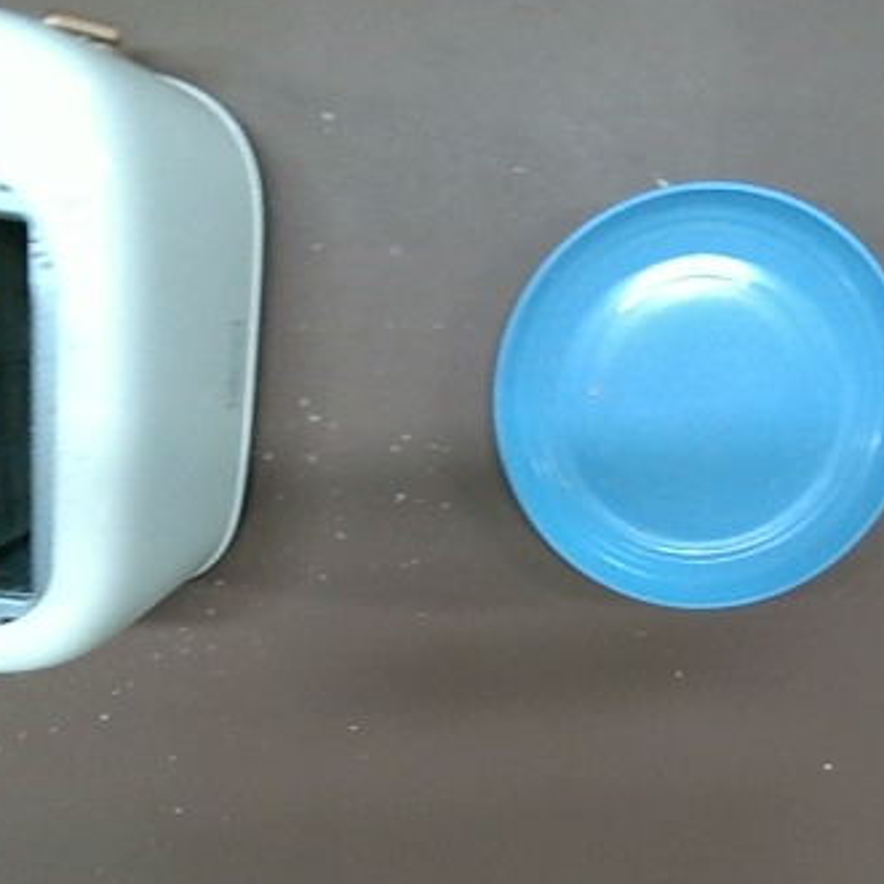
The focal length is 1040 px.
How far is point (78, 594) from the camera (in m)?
0.362
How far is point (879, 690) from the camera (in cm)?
55.3
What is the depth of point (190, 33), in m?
0.458
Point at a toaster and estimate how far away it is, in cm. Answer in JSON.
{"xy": [70, 201], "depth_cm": 32.5}
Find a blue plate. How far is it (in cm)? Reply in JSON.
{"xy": [706, 375], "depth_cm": 49.9}
